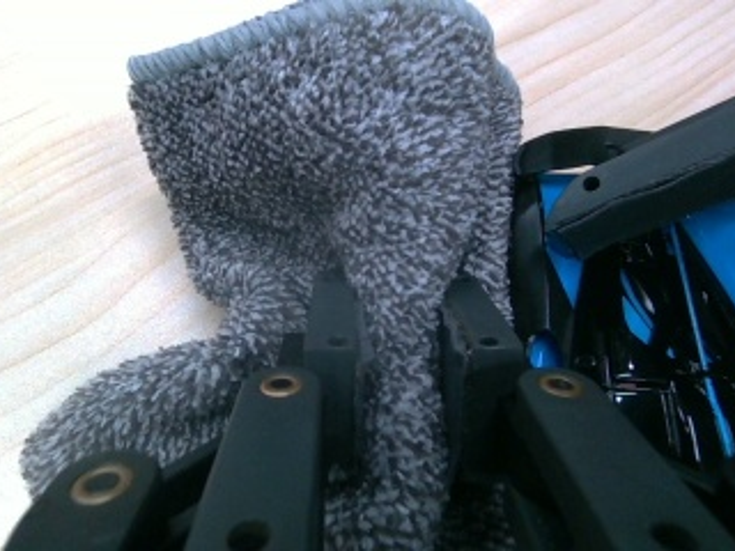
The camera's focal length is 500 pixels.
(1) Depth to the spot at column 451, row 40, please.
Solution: 7.9 centimetres
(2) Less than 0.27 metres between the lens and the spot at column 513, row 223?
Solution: yes
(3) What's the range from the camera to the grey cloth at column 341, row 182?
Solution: 7.9 centimetres
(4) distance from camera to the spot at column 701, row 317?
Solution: 10.6 centimetres
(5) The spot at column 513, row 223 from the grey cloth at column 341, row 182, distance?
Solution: 5.2 centimetres
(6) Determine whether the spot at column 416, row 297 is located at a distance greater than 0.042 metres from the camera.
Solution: yes
